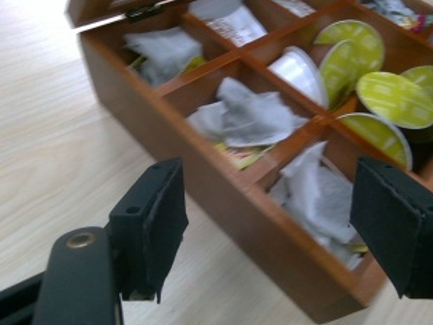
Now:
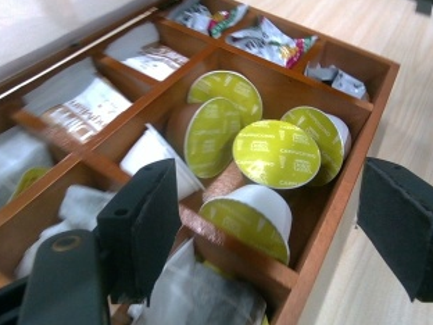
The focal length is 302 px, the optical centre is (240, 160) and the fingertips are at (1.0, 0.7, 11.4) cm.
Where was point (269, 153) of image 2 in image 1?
[391, 97]
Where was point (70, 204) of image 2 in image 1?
[225, 90]
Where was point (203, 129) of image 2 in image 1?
[334, 64]
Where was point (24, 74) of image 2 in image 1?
out of view
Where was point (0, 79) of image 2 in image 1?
out of view
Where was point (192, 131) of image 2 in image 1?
[327, 62]
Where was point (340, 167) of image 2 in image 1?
out of view
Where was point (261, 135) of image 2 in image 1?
[384, 82]
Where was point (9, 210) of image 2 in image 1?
[187, 77]
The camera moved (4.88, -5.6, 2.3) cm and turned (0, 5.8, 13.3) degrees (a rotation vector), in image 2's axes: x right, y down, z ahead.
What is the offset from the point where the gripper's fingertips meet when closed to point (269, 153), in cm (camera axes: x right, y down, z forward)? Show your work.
In image 1: (391, 97)
Lens distortion: small
Corrected for the turn = (391, 97) rotated by (0, -5.8, -13.3) degrees = (337, 71)
Shift in y = 71 - 153 = -82 px
Pixels from centre = 71 - 160 = -89 px
Depth = (focal length * move down - pixels from centre * move ahead) / shift = (302 * (-5.6) - (-89) * 2.3) / (-82) = (-1691.2 - (-204.7)) / (-82) = -1486.5 / (-82) = 18.1 cm
Right of the camera = (x - centre x) * depth / focal length = (269 - 240) * 18.1 / 302 = 1.7 cm
Down from the camera = (y - centre y) * depth / focal length = (153 - 160) * 18.1 / 302 = -0.4 cm
From the fingertips = (right, down, depth) - fingertips = (1.7, -0.4, 18.1) - (1.0, 0.7, 11.4) = (0.7, -1.1, 6.7) cm
Would the fingertips close on that exact spot? no
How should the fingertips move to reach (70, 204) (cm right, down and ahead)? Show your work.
In image 1: (225, 90)
Lens distortion: small
Corrected for the turn = (225, 90) rotated by (0, -5.8, -13.3) degrees = (178, 98)
Shift in x = 178 - 70 = 108 px
Pixels from centre = 178 - 240 = -62 px
Depth = (focal length * move right - pixels from centre * move ahead) / shift = (302 * 4.88 - (-62) * 2.3) / 108 = (1473.76 - (-142.6)) / 108 = 1616.36 / 108 = 15.0 cm
Right of the camera = (x - centre x) * depth / focal length = (70 - 240) * 15.0 / 302 = -8.4 cm
Down from the camera = (y - centre y) * depth / focal length = (204 - 160) * 15.0 / 302 = 2.2 cm
From the fingertips = (right, down, depth) - fingertips = (-8.4, 2.2, 15.0) - (1.0, 0.7, 11.4) = (-9.4, 1.5, 3.6) cm
Would the fingertips close on that exact spot? no
